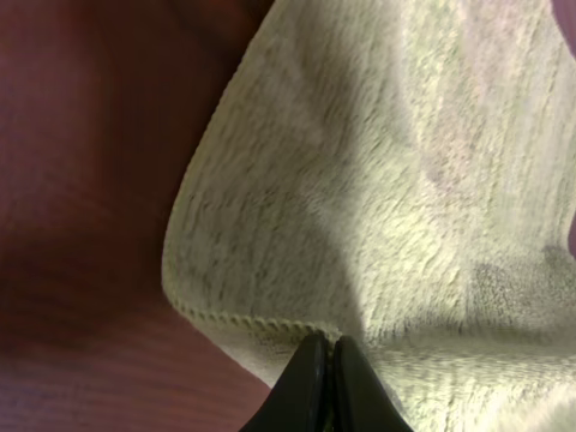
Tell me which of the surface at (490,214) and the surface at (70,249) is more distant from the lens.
surface at (490,214)

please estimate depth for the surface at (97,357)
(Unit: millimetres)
114

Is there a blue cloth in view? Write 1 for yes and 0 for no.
0

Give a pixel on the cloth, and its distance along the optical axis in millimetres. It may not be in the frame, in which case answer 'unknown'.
(420,204), 175 millimetres

